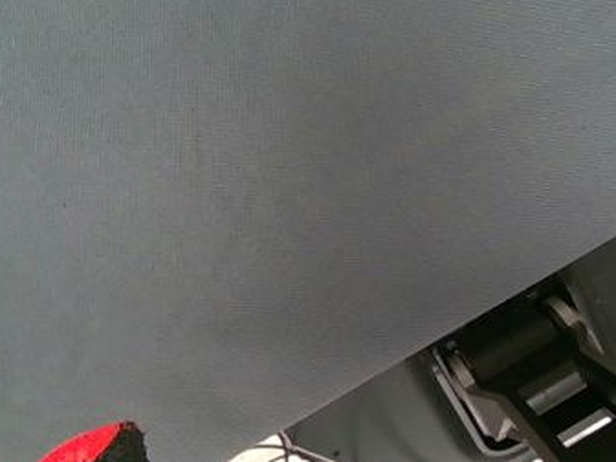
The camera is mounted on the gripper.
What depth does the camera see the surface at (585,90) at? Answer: The photo places the surface at (585,90) at a depth of 21.5cm.
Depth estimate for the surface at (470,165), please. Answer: Relative to the camera, the surface at (470,165) sits at a depth of 21.9cm.
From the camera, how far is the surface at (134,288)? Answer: In this image, the depth of the surface at (134,288) is roughly 21.7cm.
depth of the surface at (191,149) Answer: The distance between the lens and the surface at (191,149) is 20.8cm.
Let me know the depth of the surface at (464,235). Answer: The estimated depth of the surface at (464,235) from the camera is 22.5cm.
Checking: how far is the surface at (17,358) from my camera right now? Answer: Along the camera's viewing axis, the surface at (17,358) is 21.9cm out.
